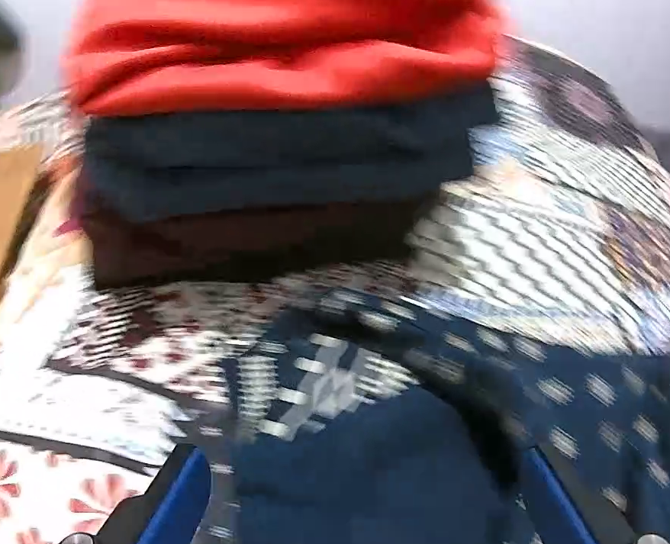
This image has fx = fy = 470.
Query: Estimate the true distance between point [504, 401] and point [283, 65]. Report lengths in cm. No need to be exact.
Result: 19 centimeters
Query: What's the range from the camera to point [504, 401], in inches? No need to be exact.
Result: 8 inches
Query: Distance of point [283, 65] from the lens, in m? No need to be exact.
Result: 0.20 meters
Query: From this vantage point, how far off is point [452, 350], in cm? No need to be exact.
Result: 24 centimeters
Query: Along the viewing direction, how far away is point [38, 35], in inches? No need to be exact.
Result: 46 inches
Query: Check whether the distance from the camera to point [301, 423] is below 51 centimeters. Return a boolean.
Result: true
